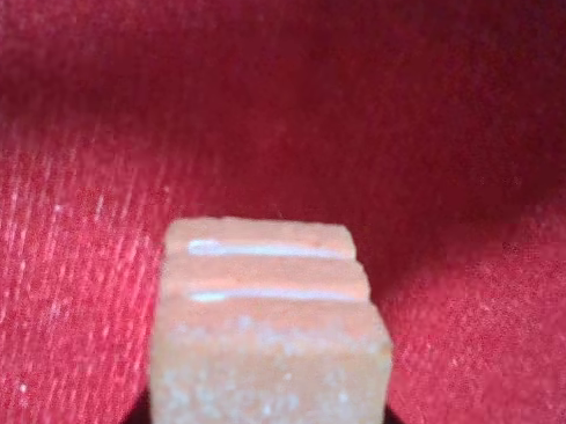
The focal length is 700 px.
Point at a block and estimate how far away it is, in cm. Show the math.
Pixel: (272, 345)
Edge pixels: (151, 368), (390, 368)
Size in pixels = 390 - 151 = 239 px
Real size ≈ 2.7 cm
Distance = focal length · real size / size in pixels = 700 · 2.7 / 239 = 7.9 cm
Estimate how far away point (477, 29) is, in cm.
12.0
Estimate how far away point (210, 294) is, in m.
0.085
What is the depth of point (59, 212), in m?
0.133
